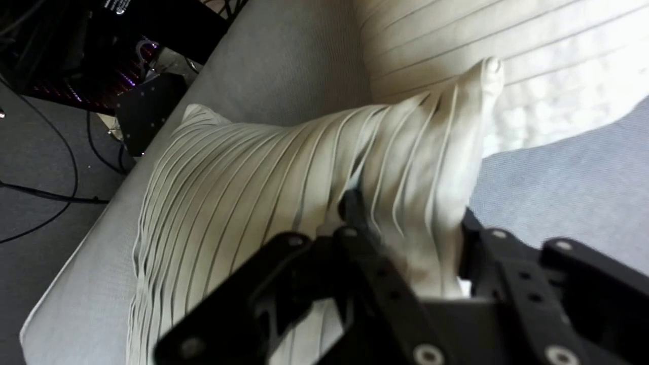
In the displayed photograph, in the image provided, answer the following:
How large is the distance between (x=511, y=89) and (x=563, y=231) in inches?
5.26

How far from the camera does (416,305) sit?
8.3 cm

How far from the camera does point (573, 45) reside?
0.166 m

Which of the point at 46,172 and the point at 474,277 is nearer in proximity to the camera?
the point at 474,277

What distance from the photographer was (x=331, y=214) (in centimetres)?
16.5

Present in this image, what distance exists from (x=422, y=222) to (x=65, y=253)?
130.2cm

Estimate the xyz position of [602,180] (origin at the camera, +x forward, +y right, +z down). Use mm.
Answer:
(254, 187, -2)

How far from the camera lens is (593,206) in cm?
25.5

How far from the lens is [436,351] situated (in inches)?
2.72

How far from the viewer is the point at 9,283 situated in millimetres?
1211

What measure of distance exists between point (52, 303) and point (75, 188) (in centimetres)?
79.7

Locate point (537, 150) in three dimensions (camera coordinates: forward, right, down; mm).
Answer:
(270, 152, -23)

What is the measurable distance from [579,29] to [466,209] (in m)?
0.096

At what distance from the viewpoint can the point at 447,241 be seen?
0.144 m

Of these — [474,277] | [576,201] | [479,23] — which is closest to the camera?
[474,277]

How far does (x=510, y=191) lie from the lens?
0.900 ft

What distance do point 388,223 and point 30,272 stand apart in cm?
143.3

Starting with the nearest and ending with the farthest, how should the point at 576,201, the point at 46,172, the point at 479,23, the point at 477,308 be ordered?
the point at 477,308
the point at 479,23
the point at 576,201
the point at 46,172

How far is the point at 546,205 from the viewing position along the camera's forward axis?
0.871 feet

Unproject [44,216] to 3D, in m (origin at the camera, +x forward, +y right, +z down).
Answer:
(1.173, -0.890, 0.104)

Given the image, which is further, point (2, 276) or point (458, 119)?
point (2, 276)

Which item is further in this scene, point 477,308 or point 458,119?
point 458,119

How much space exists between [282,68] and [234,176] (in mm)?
173
